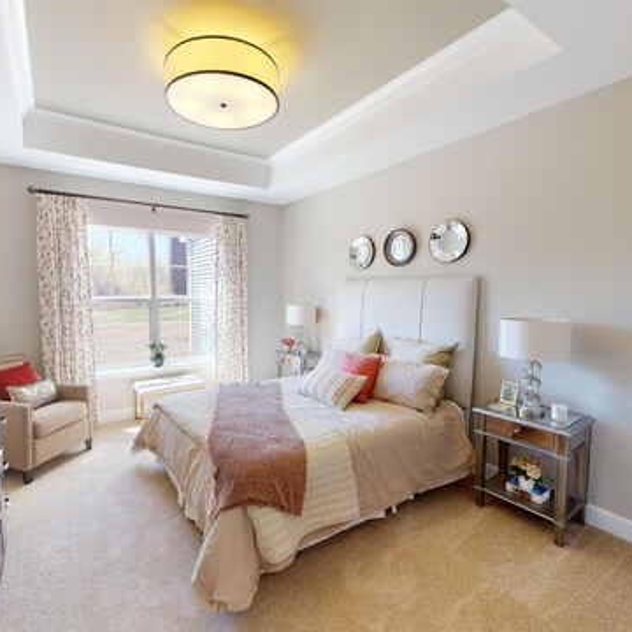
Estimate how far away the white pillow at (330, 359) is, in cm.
325.8
